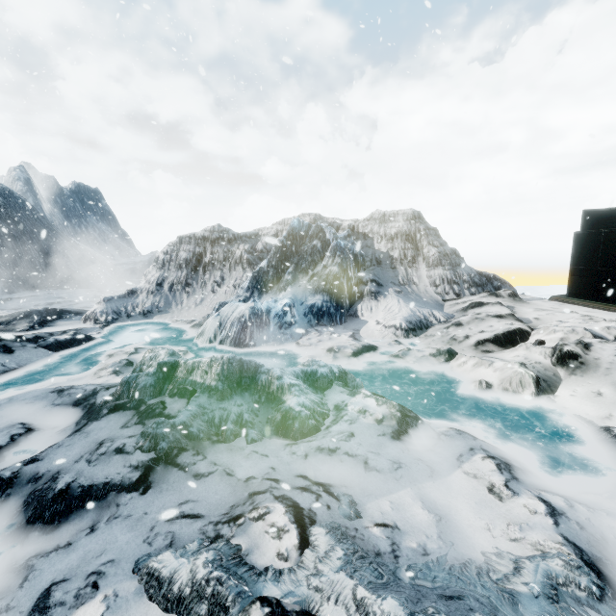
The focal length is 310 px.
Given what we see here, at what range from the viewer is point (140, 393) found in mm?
6082

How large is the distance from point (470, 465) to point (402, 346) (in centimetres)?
606

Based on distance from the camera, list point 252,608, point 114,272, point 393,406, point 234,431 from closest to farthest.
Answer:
point 252,608, point 234,431, point 393,406, point 114,272

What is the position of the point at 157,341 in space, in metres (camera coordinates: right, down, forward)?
(-6.24, 1.38, 12.77)

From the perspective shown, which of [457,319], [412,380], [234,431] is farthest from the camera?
[457,319]

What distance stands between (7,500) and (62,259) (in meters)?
36.2

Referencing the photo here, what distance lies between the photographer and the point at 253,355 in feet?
35.0

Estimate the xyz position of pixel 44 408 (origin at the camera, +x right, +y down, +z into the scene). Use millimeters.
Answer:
(-5849, 2235, 6844)

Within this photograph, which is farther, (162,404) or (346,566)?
(162,404)

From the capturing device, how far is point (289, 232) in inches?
696

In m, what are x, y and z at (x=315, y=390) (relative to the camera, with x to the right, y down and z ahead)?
(0.16, 1.82, 6.82)

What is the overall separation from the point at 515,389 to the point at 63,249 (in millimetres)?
41747

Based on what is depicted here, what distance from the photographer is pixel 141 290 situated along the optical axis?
59.2ft

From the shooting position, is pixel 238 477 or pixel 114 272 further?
pixel 114 272

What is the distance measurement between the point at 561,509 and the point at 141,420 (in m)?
6.28

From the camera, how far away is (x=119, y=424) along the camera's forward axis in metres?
5.50

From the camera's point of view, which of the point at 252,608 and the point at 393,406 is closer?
the point at 252,608

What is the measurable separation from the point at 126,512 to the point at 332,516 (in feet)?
8.48

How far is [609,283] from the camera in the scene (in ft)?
38.1

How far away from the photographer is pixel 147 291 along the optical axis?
1797 cm

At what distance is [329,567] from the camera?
2893 mm

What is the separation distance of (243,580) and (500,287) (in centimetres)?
1826

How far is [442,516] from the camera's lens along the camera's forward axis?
383 centimetres
